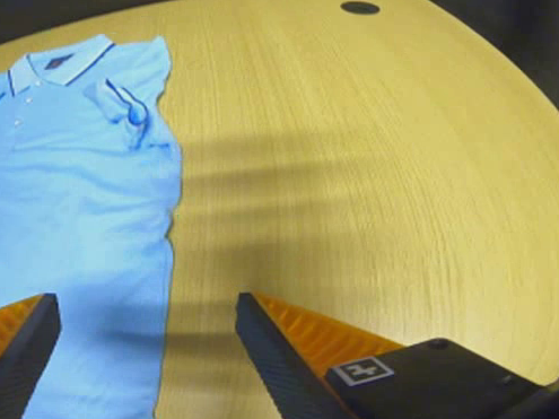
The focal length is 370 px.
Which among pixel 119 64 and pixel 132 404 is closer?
pixel 132 404

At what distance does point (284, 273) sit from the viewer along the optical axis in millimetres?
263

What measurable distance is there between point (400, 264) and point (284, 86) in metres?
0.233

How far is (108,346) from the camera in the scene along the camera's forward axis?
22.7cm

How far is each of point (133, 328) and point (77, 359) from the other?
2.08 inches

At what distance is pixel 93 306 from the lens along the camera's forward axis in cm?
24.2

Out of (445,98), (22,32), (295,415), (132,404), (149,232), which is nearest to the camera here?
(295,415)

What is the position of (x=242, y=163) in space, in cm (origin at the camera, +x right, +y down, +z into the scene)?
(-3.2, -4.6, 31.6)

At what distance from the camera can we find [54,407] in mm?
195

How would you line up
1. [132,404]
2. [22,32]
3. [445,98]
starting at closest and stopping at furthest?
[132,404] < [445,98] < [22,32]

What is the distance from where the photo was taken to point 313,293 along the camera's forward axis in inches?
10.03

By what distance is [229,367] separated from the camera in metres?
0.227

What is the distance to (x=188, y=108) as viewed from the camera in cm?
35.2

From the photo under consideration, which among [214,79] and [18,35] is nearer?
[214,79]

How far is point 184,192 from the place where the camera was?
0.301 m

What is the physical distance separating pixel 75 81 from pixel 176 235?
0.951 feet

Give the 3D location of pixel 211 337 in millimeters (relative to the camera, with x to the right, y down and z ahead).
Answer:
(-40, 102, 238)

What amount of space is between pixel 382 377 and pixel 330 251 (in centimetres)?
18.6

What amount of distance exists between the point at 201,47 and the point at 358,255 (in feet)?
1.113

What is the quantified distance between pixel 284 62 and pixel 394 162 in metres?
0.185

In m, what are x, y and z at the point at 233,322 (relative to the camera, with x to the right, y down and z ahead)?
(-0.027, 0.090, 0.245)

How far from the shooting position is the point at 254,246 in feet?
0.906

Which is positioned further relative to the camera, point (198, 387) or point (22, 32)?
point (22, 32)
